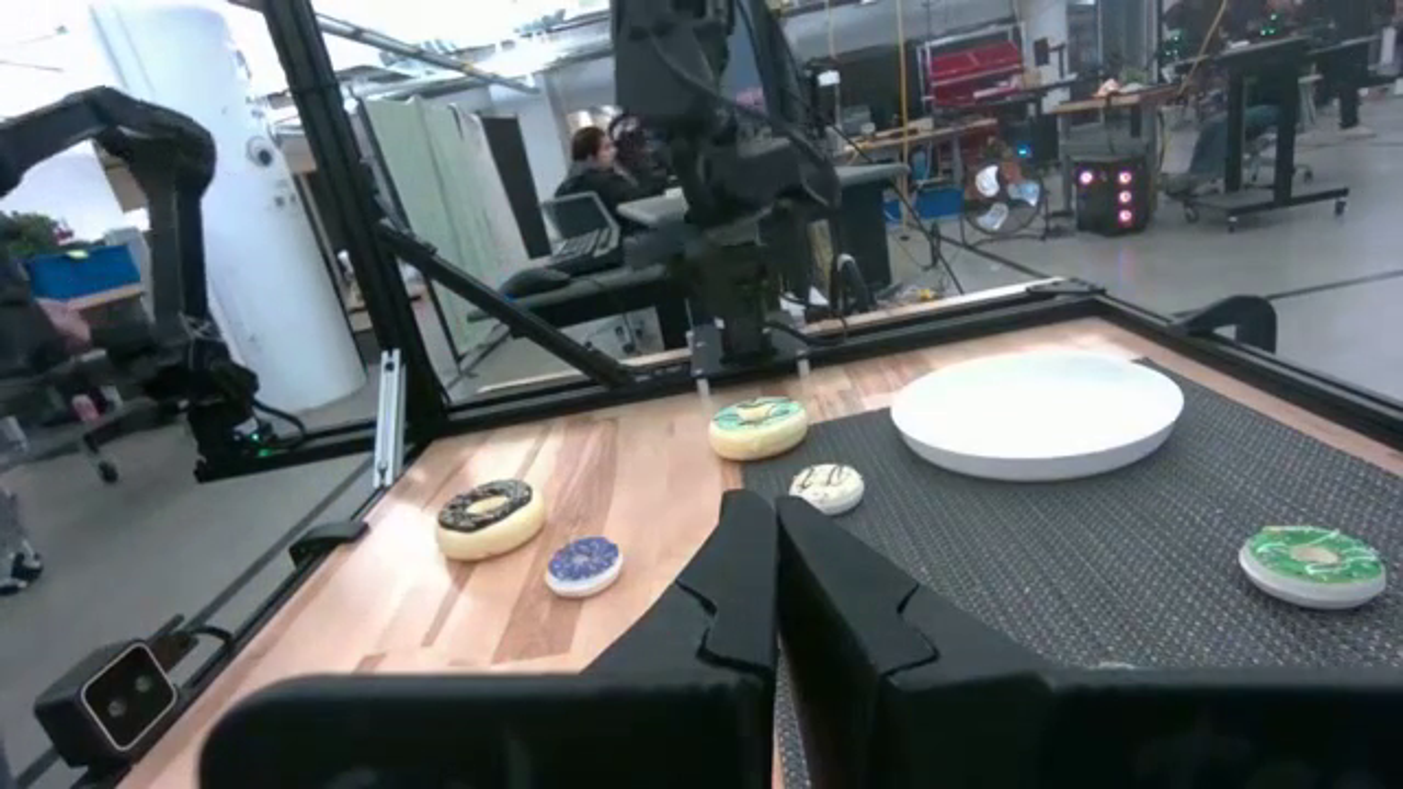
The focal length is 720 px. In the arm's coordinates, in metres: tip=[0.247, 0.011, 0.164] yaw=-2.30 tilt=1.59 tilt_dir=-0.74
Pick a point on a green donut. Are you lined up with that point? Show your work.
Green donut: at (1312, 555)
Where the gripper would land if it went straight down: below the image
Gap right in the image ≈ 0.241 m
Gap up in the image ≈ 0.180 m
Image right, in the arm's axes = (cos(yaw), sin(yaw)) = (cos(-2.30), sin(-2.30)) = (-0.666, -0.746)
Image up, in the arm's axes = (-sin(yaw), cos(yaw)) = (0.746, -0.666)
Move = gap right * image right + gap up * image up = 0.241 * (-0.666, -0.746) + 0.180 * (0.746, -0.666) = (-0.026, -0.300) m
New position = tip + move = (0.247, 0.011) + (-0.026, -0.300) = (0.221, -0.289) m
Length of the move = sqrt((-0.026)^2 + (-0.300)^2) = 0.301 m
Lined up (within 0.02 m)? 0.301 >= 0.02, so no
